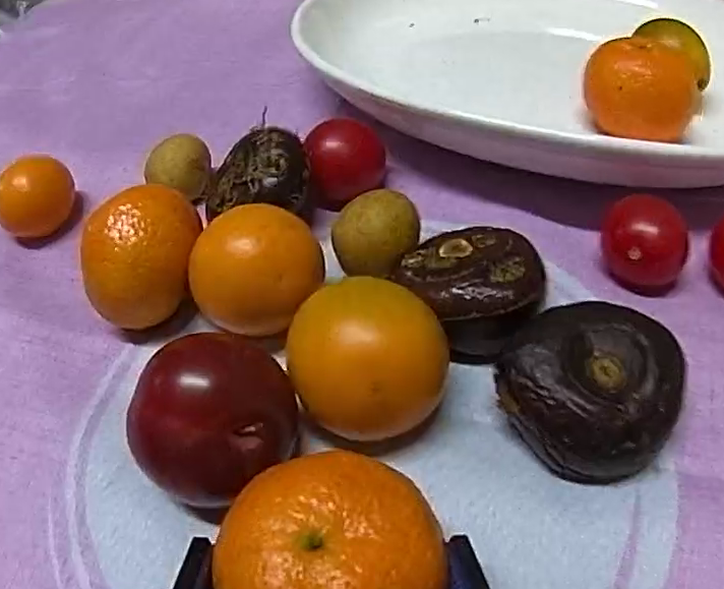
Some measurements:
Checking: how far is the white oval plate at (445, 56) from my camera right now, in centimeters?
Measured from the camera, the white oval plate at (445, 56) is 30 cm away.

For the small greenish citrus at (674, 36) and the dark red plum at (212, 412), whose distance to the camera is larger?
Of the small greenish citrus at (674, 36) and the dark red plum at (212, 412), the one farther from the camera is the small greenish citrus.

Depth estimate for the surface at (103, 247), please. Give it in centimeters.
From where the picture was taken, the surface at (103, 247) is about 17 cm away.

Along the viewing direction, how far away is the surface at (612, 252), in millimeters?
Seen from the camera, the surface at (612, 252) lies at a depth of 175 mm.

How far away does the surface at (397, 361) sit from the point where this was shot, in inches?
The estimated depth of the surface at (397, 361) from the camera is 5 in.

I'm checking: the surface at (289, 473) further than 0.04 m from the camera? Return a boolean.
true

